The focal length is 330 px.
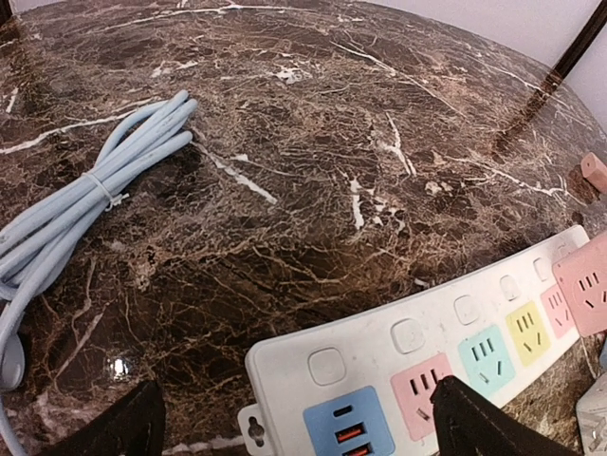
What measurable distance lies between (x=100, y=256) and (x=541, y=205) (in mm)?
371

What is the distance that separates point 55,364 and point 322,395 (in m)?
0.137

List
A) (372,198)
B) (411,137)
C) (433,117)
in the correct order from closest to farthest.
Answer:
1. (372,198)
2. (411,137)
3. (433,117)

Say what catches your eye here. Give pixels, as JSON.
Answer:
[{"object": "bundled pale-blue cable", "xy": [85, 190]}]

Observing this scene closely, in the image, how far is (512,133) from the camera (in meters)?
0.311

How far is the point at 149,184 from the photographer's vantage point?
190 millimetres

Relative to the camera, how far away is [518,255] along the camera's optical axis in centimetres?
18.2

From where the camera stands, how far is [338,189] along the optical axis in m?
0.215

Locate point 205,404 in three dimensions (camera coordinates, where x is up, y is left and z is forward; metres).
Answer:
(-0.084, 0.043, 0.137)

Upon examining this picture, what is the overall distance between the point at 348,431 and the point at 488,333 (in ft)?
0.306

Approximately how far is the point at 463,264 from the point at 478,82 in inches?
11.72

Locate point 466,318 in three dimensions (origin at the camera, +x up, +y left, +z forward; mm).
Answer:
(-47, -90, 151)

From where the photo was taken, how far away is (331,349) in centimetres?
13.3

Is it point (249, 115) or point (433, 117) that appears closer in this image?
point (249, 115)

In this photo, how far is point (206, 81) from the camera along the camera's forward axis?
0.248 meters

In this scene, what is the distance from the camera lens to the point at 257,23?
31.6 cm

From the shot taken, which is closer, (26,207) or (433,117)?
(26,207)

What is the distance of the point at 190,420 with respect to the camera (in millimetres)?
132
